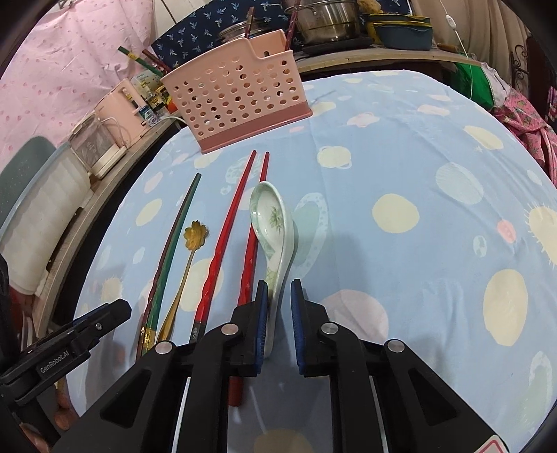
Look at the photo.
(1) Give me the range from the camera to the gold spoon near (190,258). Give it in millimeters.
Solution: approx. 181 mm
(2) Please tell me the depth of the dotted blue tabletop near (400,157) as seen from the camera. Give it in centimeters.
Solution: approx. 16.5 cm
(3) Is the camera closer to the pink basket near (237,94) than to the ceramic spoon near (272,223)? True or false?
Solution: false
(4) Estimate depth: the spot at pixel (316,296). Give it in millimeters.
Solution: approx. 124 mm
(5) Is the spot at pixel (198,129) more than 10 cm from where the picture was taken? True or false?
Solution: true
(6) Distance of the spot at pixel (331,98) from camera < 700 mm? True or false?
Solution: true
